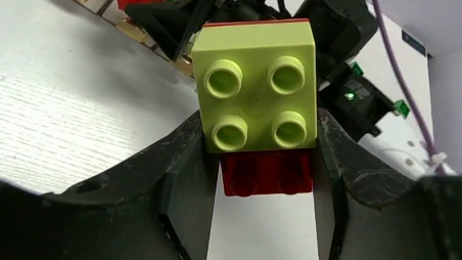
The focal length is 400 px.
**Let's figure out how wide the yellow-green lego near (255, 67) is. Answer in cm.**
About 3.1 cm.

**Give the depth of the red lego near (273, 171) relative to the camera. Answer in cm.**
Looks like 12.3 cm.

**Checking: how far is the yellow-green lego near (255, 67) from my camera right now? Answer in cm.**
10.2 cm from the camera.

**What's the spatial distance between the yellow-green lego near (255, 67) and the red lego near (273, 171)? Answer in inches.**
roughly 1.5 in

